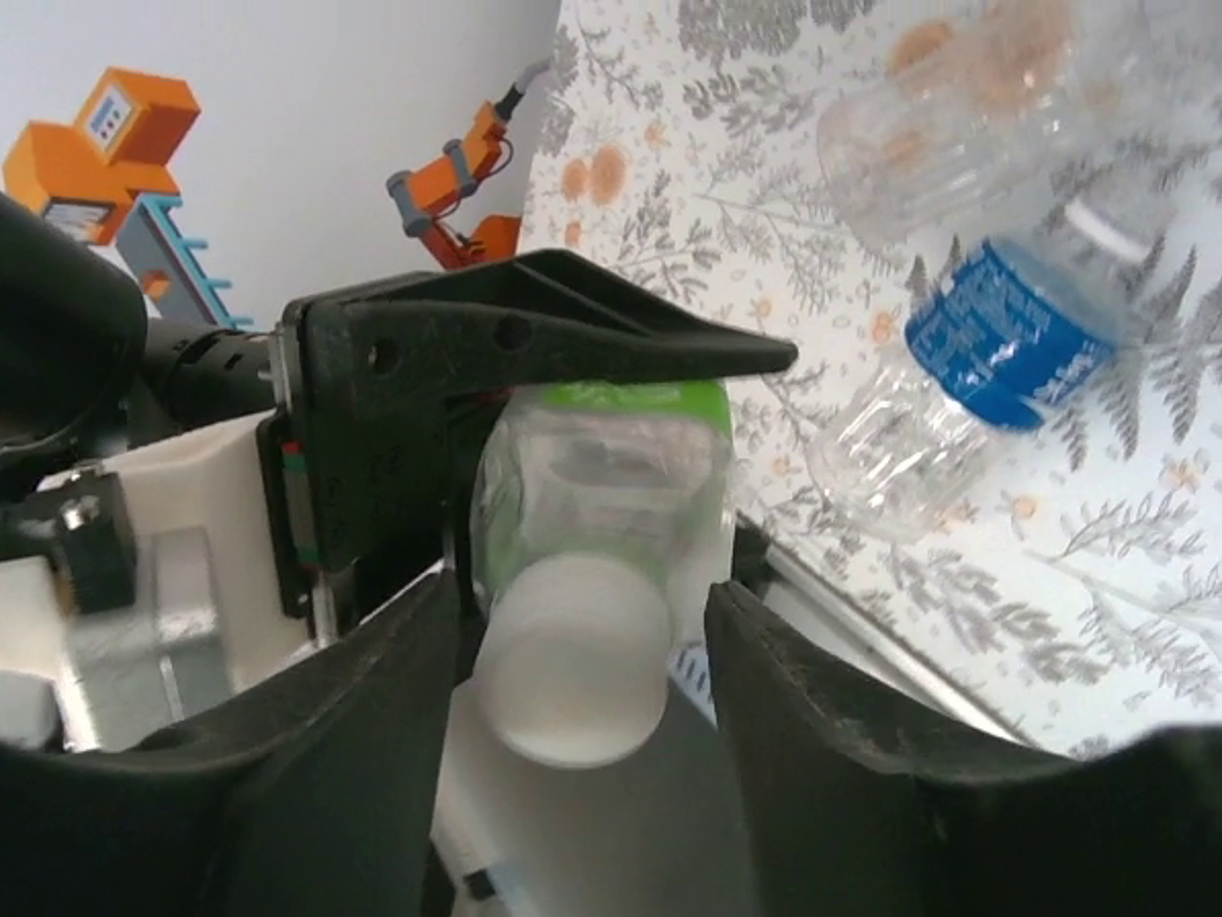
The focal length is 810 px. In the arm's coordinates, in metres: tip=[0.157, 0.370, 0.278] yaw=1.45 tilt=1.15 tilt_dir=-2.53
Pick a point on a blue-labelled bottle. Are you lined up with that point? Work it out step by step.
Blue-labelled bottle: pixel (1012, 338)
Going straight down, the gripper lands at: (1180, 495)
Gap right in the picture ~ -0.034 m
Gap up in the picture ~ 0.055 m
Picture right, in the arm's axes = (cos(yaw), sin(yaw)) = (cos(1.45), sin(1.45)) = (0.121, 0.993)
Picture up, in the arm's axes = (-sin(yaw), cos(yaw)) = (-0.993, 0.121)
Move = gap right * picture right + gap up * picture up = -0.034 * (0.121, 0.993) + 0.055 * (-0.993, 0.121) = (-0.059, -0.027) m
Goal = tip + move = (0.157, 0.370) + (-0.059, -0.027) = (0.098, 0.343) m
Length of the move = sqrt((-0.059)**2 + (-0.027)**2) = 0.065 m
Lined up (within 0.02 m)? 0.065 >= 0.02, so no
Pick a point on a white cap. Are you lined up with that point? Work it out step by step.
White cap: pixel (570, 656)
Going straight down, the gripper lands at: (1180, 495)
Gap right in the picture ~ 0.017 m (measured parallel to the ground, though from here the point appears left of the landing spot)
Gap up in the picture ~ -0.005 m
Picture right, in the arm's axes = (cos(yaw), sin(yaw)) = (cos(1.45), sin(1.45)) = (0.121, 0.993)
Picture up, in the arm's axes = (-sin(yaw), cos(yaw)) = (-0.993, 0.121)
Move = gap right * picture right + gap up * picture up = 0.017 * (0.121, 0.993) + (-0.005) * (-0.993, 0.121) = (0.007, 0.016) m
Goal = tip + move = (0.157, 0.370) + (0.007, 0.016) = (0.164, 0.386) m
Length of the move = sqrt(0.007**2 + 0.016**2) = 0.017 m
Lined up (within 0.02 m)? 0.017 < 0.02, so yes
